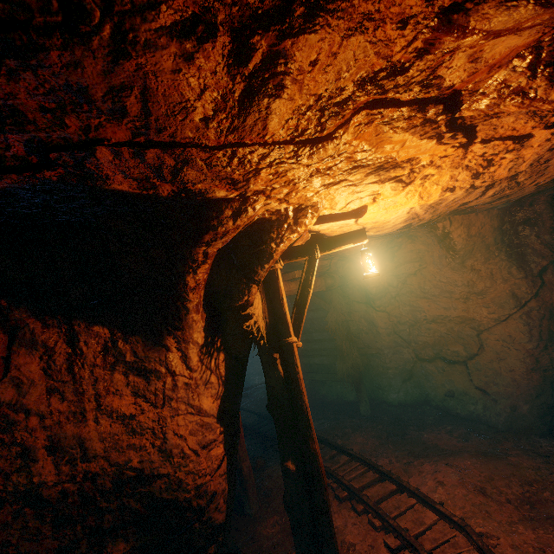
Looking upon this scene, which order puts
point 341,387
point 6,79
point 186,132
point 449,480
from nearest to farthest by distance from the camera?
point 6,79 < point 186,132 < point 449,480 < point 341,387

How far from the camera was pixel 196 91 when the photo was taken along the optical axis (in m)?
1.25

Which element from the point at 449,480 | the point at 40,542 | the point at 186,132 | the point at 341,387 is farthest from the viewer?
the point at 341,387

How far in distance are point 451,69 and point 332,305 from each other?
22.9 feet

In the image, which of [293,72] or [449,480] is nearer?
[293,72]

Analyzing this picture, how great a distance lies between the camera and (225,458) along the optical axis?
3.54 metres

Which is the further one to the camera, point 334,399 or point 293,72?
point 334,399

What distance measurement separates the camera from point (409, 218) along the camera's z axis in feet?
14.9

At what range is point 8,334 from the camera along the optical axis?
7.58ft

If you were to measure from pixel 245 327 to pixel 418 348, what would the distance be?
18.7 feet

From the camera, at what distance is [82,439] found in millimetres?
2527

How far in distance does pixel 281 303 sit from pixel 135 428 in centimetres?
214

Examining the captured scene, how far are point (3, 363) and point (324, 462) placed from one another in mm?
5815

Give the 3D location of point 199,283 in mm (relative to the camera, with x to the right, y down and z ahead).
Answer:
(-840, 70, 3002)

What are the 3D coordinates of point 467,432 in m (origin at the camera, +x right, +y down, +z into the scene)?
(4.14, 3.39, 6.04)

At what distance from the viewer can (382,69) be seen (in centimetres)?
137

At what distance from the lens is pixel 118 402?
2762 millimetres

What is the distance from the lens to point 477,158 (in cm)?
282

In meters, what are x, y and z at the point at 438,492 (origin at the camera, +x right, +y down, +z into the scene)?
(2.55, 3.40, 4.38)

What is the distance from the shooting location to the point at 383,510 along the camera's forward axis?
4.16 m

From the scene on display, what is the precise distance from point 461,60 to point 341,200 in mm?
1925

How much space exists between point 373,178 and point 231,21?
2.25 m

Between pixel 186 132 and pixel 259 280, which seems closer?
pixel 186 132
